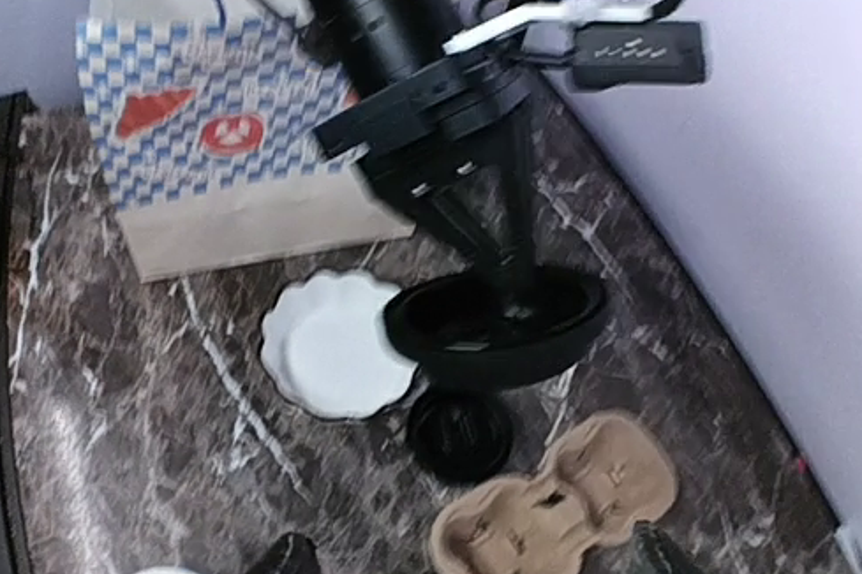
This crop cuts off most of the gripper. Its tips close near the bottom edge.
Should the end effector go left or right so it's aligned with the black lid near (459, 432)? Left, no doubt.
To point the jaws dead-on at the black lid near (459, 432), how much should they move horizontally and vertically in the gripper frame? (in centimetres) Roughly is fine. You'd move 1 centimetre left and 26 centimetres down.
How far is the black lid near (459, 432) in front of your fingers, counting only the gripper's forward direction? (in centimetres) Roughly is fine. 32 centimetres from the fingertips.
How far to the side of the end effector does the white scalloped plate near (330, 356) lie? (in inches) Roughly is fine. 5 inches left, approximately.
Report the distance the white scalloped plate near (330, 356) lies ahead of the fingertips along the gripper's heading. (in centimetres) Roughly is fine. Estimated 36 centimetres.
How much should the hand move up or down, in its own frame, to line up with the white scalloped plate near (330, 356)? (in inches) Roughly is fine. The gripper should go 8 inches down.
